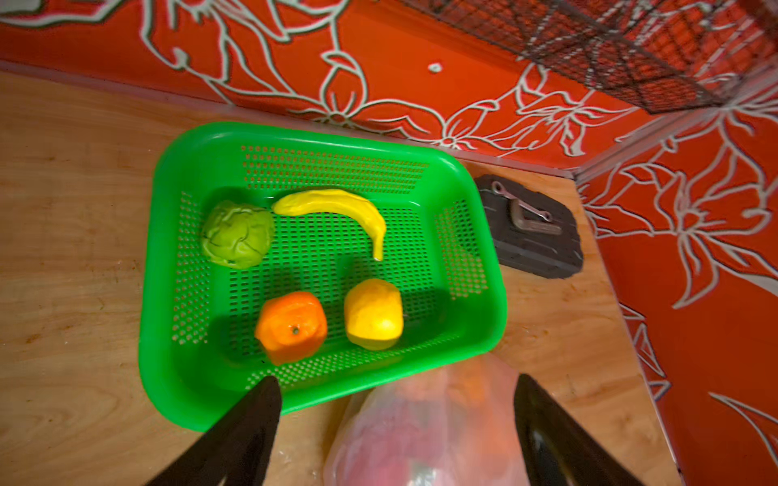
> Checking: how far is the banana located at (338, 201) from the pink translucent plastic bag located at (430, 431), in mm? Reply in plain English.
The 3D distance between the banana located at (338, 201) and the pink translucent plastic bag located at (430, 431) comes to 273mm.
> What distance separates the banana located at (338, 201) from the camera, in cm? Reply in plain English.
Seen from the camera, the banana located at (338, 201) lies at a depth of 37.6cm.
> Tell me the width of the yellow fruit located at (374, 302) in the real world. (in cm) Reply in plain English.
The real width of the yellow fruit located at (374, 302) is roughly 6.6cm.
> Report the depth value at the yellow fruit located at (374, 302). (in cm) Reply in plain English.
Relative to the camera, the yellow fruit located at (374, 302) sits at a depth of 30.9cm.
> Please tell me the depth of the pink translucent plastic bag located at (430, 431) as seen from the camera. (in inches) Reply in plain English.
In camera coordinates, the pink translucent plastic bag located at (430, 431) has a depth of 10.7in.
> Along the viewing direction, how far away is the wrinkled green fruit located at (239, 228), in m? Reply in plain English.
The wrinkled green fruit located at (239, 228) sits 0.278m from the camera.
